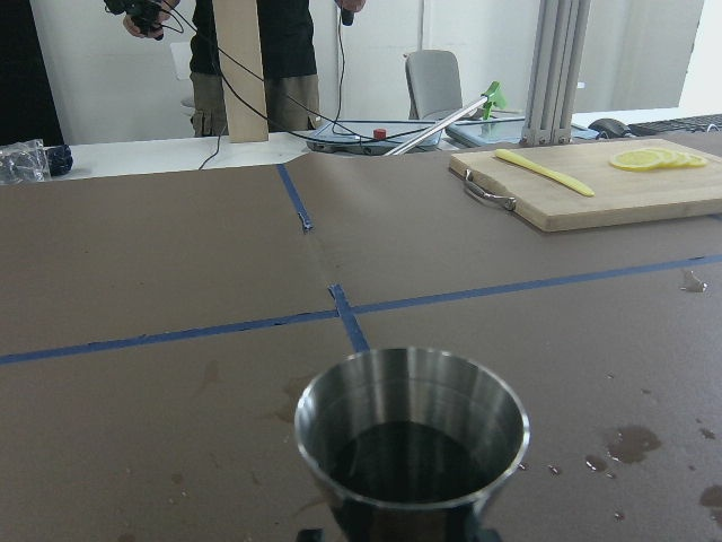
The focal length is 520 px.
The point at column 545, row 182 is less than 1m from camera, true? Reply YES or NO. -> YES
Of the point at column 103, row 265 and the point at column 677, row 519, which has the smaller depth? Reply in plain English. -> The point at column 677, row 519, I think.
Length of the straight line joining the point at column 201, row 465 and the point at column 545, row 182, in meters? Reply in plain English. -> Just about 0.467m.
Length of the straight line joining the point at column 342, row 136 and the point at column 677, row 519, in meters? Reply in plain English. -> Roughly 1.068m.
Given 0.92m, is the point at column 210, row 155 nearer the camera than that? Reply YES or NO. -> NO
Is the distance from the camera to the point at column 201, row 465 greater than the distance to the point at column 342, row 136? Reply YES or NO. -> NO
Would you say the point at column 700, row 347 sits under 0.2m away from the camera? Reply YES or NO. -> NO
